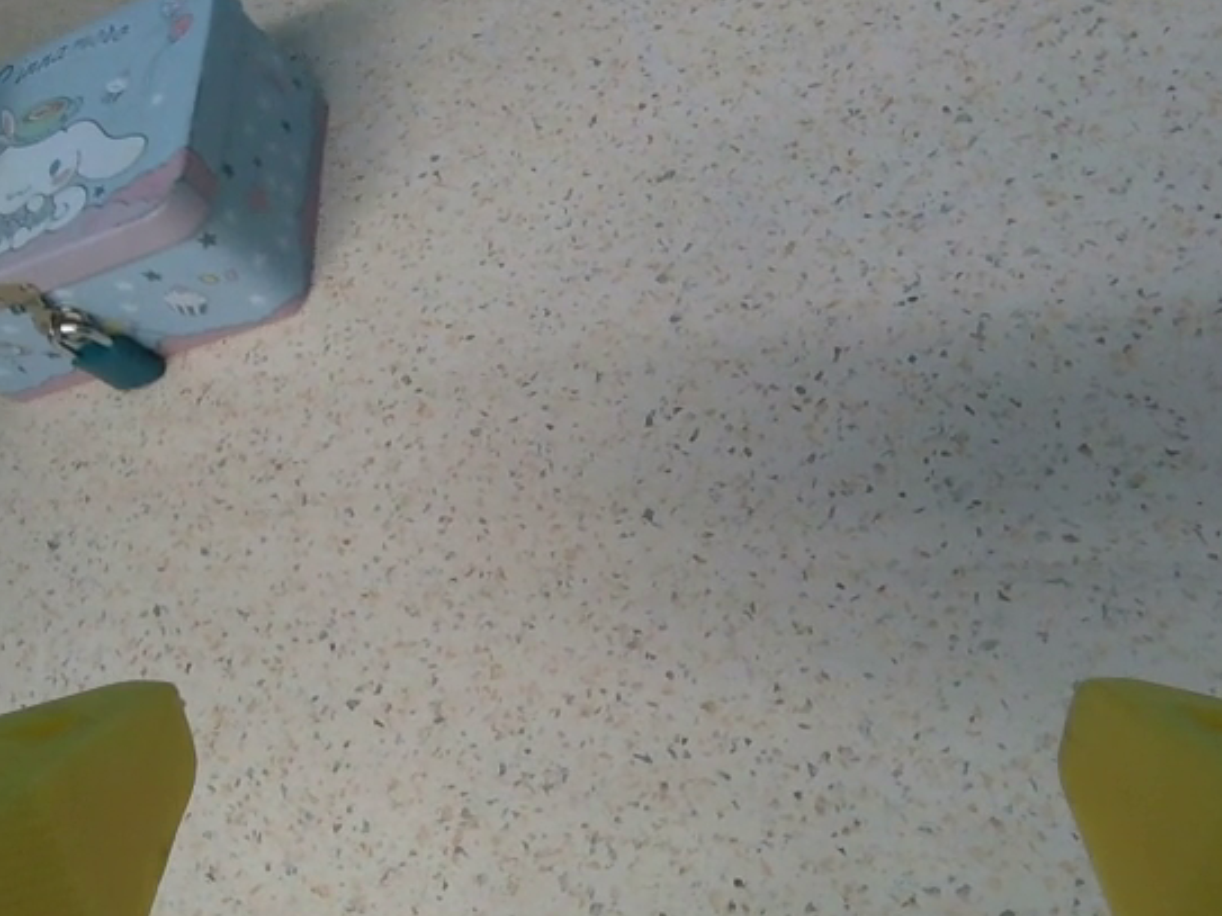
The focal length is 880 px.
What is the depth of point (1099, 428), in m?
0.23
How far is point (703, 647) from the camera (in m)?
0.24
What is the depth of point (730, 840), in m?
0.22
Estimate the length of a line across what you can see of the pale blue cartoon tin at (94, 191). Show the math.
Physical span ≈ 13.7 cm
Edges: (46, 46), (145, 343)
Apparent span = √((145 − 46)² + (343 − 46)²) = 313 px
